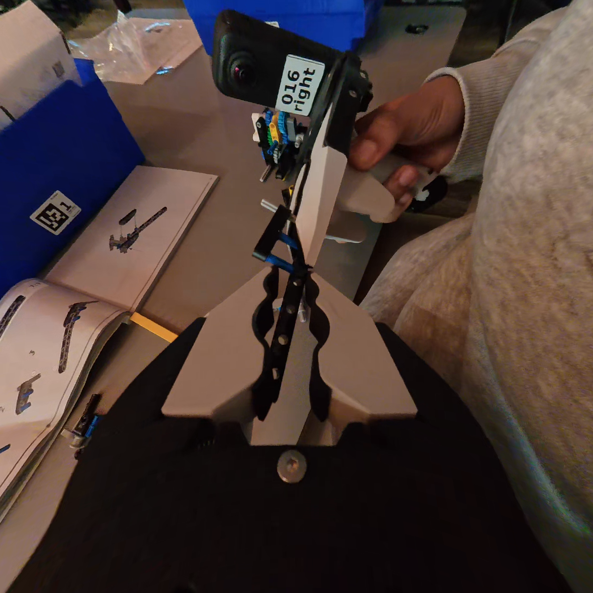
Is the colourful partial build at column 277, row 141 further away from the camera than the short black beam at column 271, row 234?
yes
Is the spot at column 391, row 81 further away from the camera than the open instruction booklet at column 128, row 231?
yes
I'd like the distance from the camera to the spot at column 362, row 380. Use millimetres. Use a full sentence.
Measured from the camera, the spot at column 362, row 380 is 72 mm away.
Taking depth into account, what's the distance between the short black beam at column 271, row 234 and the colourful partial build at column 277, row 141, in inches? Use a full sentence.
The estimated distance from the colourful partial build at column 277, row 141 to the short black beam at column 271, row 234 is 7.1 in.
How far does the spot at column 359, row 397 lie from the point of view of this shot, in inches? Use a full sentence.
The spot at column 359, row 397 appears at a camera distance of 2.7 in.
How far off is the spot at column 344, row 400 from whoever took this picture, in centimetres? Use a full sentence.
The distance from the camera to the spot at column 344, row 400 is 6.7 cm.
